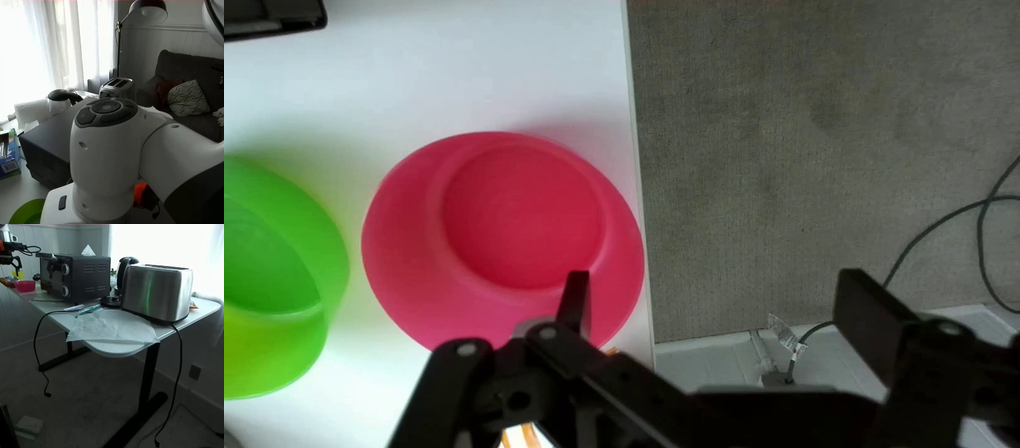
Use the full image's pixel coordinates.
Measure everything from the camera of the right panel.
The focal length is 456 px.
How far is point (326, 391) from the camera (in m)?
0.282
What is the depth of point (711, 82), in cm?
92.7
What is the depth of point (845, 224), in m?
1.078
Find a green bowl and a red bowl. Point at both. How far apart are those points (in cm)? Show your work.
Green bowl: pixel (277, 279), depth ≈ 24.7 cm
Red bowl: pixel (504, 224), depth ≈ 23.6 cm
Offset across the image ≈ 12.9 cm
Depth offset = 24.7 - 23.6 = 1.1 cm
Total distance = sqrt(offset across the image^2 + depth offset^2) = sqrt(12.9^2 + 1.1^2) = 12.9 cm
